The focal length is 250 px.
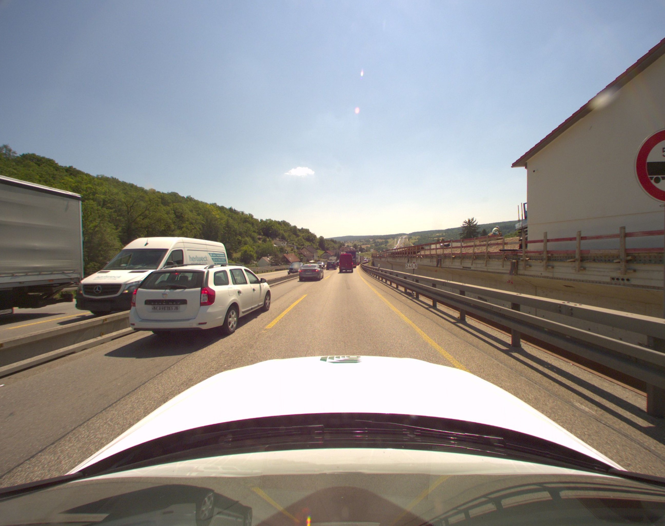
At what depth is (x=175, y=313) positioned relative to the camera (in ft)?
13.8

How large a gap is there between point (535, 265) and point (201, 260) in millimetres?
15449

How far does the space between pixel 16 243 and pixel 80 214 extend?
1.96 m

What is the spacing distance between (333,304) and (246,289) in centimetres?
360

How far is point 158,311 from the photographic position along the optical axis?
4229mm

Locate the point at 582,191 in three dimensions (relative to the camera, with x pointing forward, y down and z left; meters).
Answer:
(2.74, -0.76, -2.70)

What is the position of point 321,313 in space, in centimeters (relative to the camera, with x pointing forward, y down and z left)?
(744, 152, 46)

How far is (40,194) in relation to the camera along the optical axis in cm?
731

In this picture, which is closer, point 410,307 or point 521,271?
point 410,307

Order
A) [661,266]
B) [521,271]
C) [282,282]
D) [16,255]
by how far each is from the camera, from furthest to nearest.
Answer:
[282,282]
[521,271]
[661,266]
[16,255]

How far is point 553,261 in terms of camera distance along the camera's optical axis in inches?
441

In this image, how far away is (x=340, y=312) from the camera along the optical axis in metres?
7.68

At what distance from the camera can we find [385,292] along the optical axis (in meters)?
12.3

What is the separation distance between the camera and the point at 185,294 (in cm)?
426

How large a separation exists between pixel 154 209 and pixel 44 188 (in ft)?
255

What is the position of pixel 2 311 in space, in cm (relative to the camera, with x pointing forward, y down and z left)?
(664, 131, 892)

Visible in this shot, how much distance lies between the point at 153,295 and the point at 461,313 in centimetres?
677

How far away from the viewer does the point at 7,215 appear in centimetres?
658

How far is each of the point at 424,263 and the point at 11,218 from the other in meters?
28.5

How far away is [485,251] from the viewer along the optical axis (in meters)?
16.9

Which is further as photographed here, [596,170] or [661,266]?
[661,266]

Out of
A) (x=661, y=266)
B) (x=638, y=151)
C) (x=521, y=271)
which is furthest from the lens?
(x=521, y=271)
